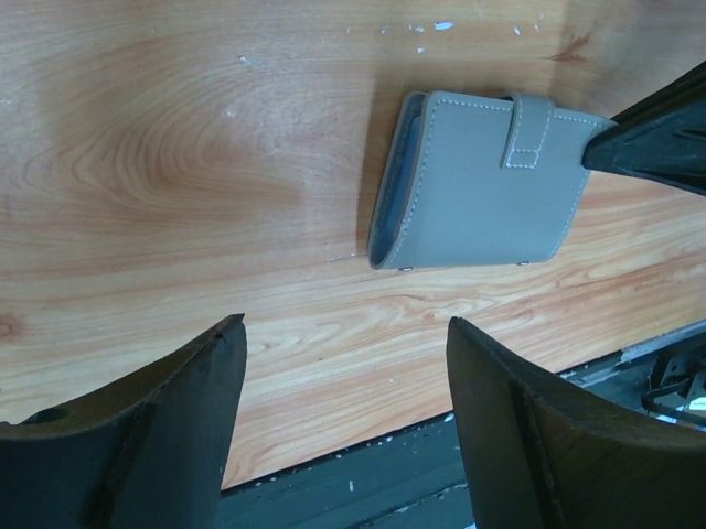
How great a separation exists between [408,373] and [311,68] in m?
0.17

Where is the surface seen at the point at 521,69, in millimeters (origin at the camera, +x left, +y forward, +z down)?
(-75, 213, -87)

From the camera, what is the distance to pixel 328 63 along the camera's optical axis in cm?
17.5

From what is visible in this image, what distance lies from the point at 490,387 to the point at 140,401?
0.230 ft

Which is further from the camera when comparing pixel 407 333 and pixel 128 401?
pixel 407 333

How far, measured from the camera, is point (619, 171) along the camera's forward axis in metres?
0.22

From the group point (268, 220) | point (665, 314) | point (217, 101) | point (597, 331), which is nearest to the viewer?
point (217, 101)

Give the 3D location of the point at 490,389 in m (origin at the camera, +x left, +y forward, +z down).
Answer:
(-0.030, 0.104, 0.027)

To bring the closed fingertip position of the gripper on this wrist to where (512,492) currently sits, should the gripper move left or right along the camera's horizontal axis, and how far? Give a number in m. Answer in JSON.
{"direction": "right", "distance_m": 0.032}

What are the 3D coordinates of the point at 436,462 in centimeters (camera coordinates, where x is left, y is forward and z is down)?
(-5.3, 30.5, 12.7)

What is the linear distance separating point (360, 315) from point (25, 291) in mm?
136

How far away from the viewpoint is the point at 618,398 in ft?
1.24

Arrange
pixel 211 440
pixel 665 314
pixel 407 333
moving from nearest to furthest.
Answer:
pixel 211 440
pixel 407 333
pixel 665 314

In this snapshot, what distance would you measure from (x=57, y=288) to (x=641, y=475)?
0.18 metres

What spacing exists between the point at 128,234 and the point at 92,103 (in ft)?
0.15

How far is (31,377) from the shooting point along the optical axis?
0.17 meters

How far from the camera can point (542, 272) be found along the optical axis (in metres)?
0.28

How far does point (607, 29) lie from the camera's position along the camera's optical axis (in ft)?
0.74

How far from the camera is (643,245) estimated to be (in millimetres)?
312

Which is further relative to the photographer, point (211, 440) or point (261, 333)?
point (261, 333)

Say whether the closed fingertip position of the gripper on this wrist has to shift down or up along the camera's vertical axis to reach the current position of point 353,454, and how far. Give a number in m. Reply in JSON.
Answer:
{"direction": "down", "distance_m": 0.089}

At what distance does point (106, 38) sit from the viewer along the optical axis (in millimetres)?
142

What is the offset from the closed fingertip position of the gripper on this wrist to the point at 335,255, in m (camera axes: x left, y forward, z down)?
(0.005, 0.061, -0.023)

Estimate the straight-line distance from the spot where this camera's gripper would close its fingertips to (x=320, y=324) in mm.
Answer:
75

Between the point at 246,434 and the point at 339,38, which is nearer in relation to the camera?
the point at 339,38

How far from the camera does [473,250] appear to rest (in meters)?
0.22

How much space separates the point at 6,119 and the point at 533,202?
0.661 ft
